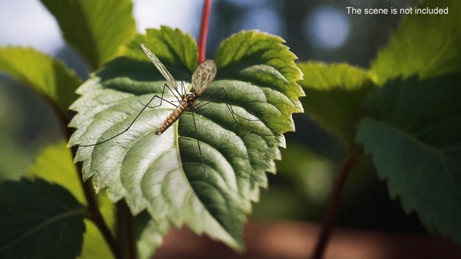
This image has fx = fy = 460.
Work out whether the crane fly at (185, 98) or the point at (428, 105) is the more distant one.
The point at (428, 105)
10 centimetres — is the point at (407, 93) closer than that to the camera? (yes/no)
No
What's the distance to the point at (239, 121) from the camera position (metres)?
Approx. 0.132 metres
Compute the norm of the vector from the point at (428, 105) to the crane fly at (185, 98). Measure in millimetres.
Approx. 102 millimetres
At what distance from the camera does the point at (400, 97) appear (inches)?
Approx. 7.3 inches
